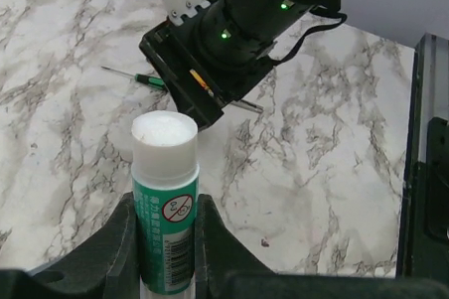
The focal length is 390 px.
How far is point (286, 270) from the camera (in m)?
0.394
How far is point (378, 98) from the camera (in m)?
0.567
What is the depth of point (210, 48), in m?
0.331
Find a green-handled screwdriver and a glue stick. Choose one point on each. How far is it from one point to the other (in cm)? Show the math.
Green-handled screwdriver: pixel (149, 80), depth: about 51.2 cm
Glue stick: pixel (164, 135), depth: about 10.0 cm
Offset across the image: about 10.3 cm
Depth offset = 51.2 - 10.0 = 41.2 cm
Straight-line distance = sqrt(offset across the image^2 + depth offset^2) = sqrt(10.3^2 + 41.2^2) = 42.5 cm
